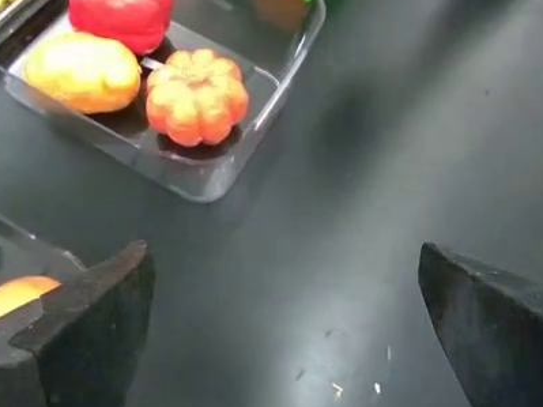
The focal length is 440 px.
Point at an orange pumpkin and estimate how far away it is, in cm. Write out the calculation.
Location: (196, 91)
Opposite edges: (145, 101), (247, 94)
Size in pixels = √((247 − 145)² + (101 − 94)²) = 102 px
Physical size ≈ 7.9 cm
Depth = focal length × physical size / size in pixels = 440 × 7.9 / 102 = 34.1 cm
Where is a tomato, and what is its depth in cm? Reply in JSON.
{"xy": [120, 2], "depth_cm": 35.2}
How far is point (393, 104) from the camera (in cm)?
41.7
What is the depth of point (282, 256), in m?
0.354
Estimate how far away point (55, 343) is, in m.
0.061
